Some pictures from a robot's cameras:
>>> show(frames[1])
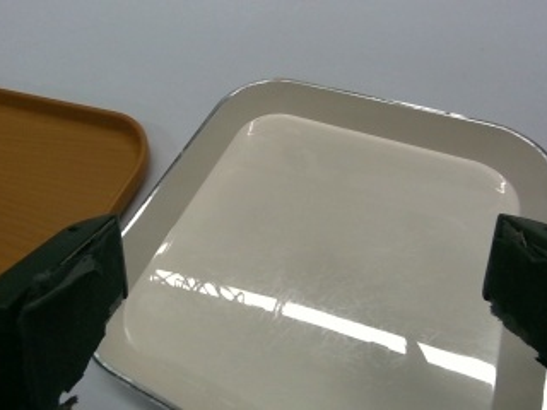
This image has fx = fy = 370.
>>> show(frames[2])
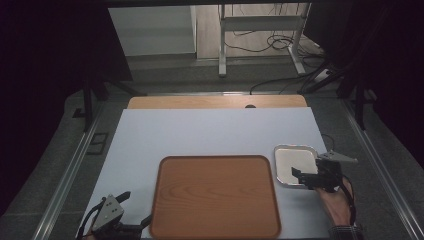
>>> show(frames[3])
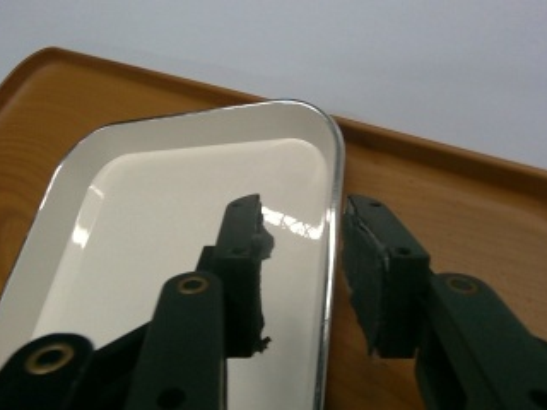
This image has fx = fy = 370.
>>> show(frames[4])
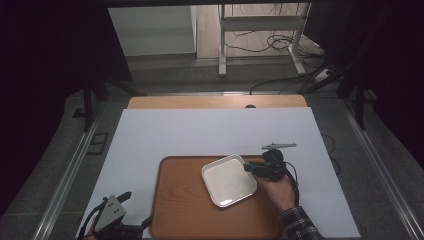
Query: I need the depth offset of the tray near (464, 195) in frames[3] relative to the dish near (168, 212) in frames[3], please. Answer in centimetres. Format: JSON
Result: {"answer_cm": -4.8}
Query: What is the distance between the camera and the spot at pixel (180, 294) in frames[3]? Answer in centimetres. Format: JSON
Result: {"answer_cm": 6.7}
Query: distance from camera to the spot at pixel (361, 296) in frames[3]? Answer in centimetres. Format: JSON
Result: {"answer_cm": 8.4}
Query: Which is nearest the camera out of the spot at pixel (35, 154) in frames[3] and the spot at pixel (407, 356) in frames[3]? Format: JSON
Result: {"answer": "spot at pixel (407, 356) in frames[3]"}
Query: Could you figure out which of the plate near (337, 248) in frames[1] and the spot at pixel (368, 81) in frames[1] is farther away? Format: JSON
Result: {"answer": "spot at pixel (368, 81) in frames[1]"}
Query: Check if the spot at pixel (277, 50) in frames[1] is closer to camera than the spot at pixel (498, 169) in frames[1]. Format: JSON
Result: {"answer": false}
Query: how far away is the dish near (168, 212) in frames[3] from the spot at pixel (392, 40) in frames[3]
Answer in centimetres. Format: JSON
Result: {"answer_cm": 13.4}
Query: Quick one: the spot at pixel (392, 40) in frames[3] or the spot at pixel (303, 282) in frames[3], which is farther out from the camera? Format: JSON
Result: {"answer": "spot at pixel (392, 40) in frames[3]"}
